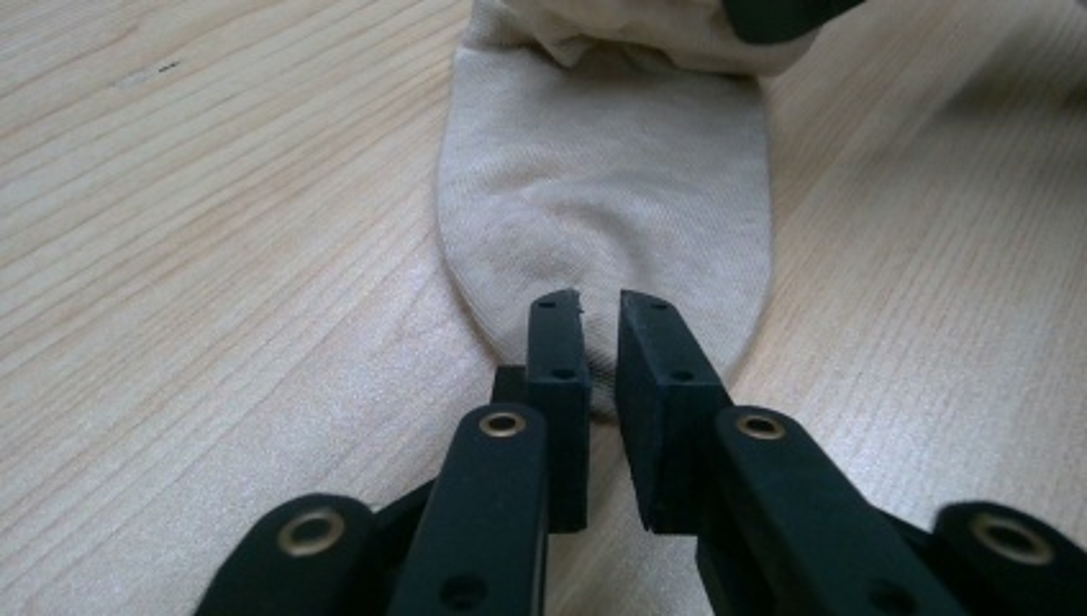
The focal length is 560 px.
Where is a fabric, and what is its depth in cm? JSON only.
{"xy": [606, 178], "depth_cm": 12.6}
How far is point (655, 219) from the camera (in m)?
0.118
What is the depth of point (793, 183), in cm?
14.7
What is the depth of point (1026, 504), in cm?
10.9
